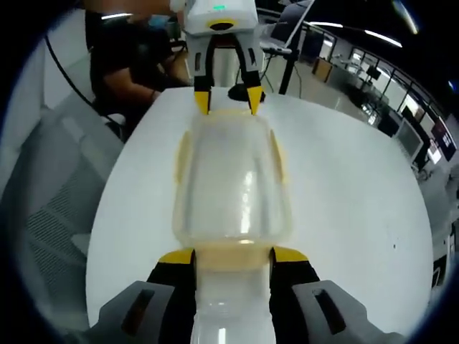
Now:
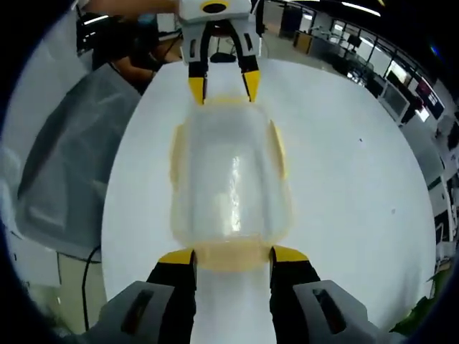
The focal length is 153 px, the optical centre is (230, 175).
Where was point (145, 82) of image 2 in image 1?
[144, 102]
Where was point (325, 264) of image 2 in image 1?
out of view
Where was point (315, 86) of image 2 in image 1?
[358, 155]
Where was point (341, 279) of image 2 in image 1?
out of view
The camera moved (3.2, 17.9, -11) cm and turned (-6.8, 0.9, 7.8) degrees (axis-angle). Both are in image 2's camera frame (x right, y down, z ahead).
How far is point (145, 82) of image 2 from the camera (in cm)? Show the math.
In image 1: (144, 102)
Lens distortion: too large to triangulate
Depth by eye ≈ 55.9 cm
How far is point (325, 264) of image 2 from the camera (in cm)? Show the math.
In image 1: out of view, so can't triangulate
Depth by eye ≈ 16.5 cm
